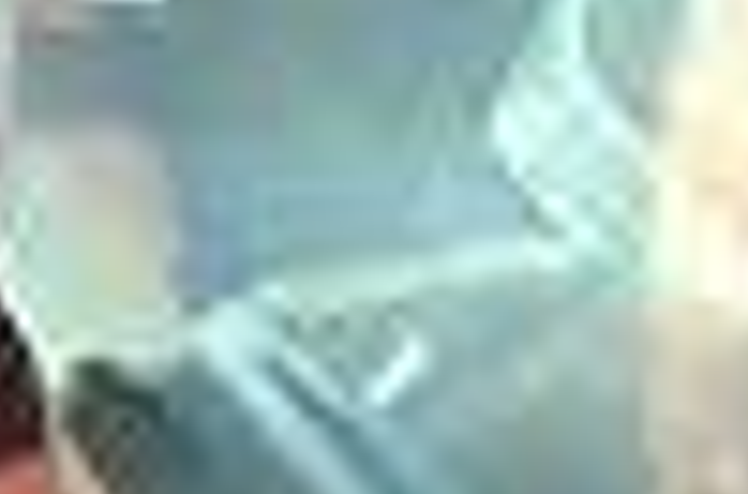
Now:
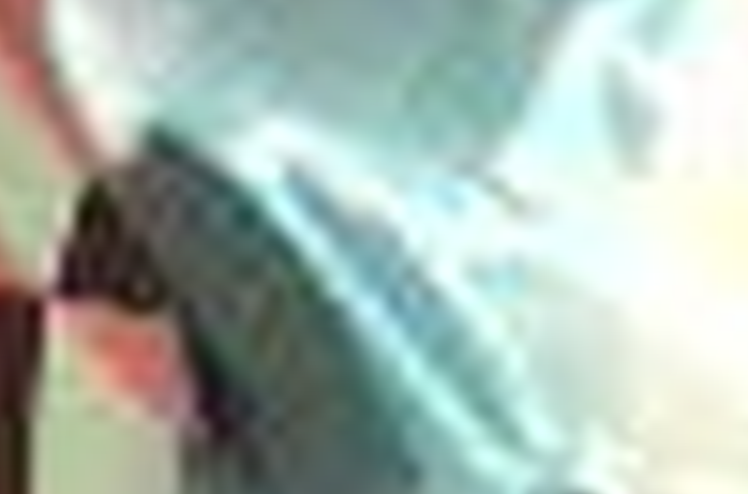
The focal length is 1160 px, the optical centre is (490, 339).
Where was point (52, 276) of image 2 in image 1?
hidden
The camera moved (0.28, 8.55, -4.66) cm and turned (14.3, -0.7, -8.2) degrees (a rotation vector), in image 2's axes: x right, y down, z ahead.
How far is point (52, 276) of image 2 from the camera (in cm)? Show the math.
In image 1: hidden, so can't triangulate
Estimated depth ≈ 174.7 cm
